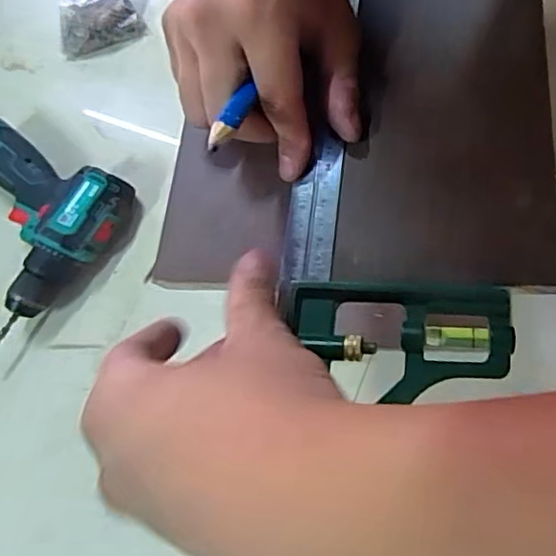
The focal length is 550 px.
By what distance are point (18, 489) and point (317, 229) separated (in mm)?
459

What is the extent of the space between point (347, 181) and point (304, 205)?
2.4 cm

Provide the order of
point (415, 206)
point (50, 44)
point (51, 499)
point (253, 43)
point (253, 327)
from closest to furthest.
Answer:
point (253, 327) → point (253, 43) → point (415, 206) → point (51, 499) → point (50, 44)

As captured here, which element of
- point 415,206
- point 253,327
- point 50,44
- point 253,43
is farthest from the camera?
point 50,44

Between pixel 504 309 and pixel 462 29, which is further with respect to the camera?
pixel 462 29

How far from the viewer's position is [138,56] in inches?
28.16

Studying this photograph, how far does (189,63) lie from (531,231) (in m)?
0.186

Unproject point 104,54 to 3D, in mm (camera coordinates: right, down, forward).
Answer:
(-203, -279, 716)

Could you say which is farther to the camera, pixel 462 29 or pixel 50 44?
pixel 50 44

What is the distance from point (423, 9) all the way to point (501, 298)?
17.5 centimetres

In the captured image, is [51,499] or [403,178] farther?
[51,499]

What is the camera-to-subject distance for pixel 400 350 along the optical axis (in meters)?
0.255

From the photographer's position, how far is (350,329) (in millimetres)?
263

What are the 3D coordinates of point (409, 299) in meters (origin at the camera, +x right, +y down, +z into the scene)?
(0.064, 0.009, 0.260)

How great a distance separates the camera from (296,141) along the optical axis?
27.4cm

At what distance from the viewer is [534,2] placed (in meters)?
0.275

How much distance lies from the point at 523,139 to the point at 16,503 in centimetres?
55.3

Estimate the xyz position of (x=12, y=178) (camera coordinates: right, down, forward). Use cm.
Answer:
(-26.1, -11.2, 65.2)

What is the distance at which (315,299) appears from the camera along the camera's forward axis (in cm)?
27.1

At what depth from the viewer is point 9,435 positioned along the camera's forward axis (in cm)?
64.1

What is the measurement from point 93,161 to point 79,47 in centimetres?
16.0

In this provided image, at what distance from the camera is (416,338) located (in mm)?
254

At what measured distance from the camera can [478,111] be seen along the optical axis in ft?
0.899
